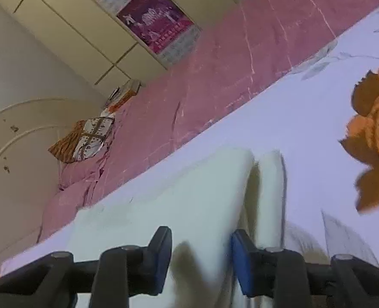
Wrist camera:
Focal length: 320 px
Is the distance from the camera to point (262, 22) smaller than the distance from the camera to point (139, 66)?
yes
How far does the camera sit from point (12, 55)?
roughly 2.02 metres
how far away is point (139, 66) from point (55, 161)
roughly 1.05 metres
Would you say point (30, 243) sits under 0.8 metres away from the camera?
no
